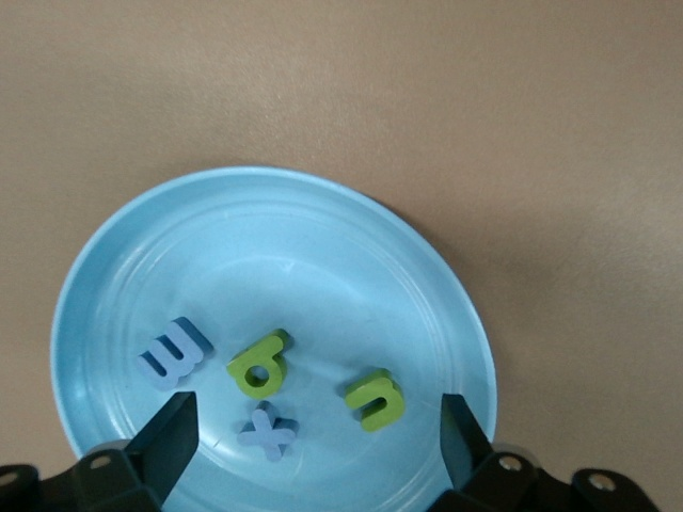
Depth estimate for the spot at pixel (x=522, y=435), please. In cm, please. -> It's roughly 19.5 cm from the lens.
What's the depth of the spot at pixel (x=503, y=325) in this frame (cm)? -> It's roughly 18.6 cm from the lens.
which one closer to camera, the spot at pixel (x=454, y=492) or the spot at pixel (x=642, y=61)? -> It's the spot at pixel (x=454, y=492).
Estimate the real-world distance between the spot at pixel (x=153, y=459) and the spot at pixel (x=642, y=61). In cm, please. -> ~22.1 cm
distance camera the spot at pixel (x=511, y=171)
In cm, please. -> About 17.3 cm.
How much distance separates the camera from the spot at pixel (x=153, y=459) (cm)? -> About 11.7 cm.
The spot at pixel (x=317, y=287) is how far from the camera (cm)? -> The camera is 18.8 cm from the spot at pixel (x=317, y=287).
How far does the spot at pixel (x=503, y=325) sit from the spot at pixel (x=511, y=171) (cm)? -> ~6.8 cm
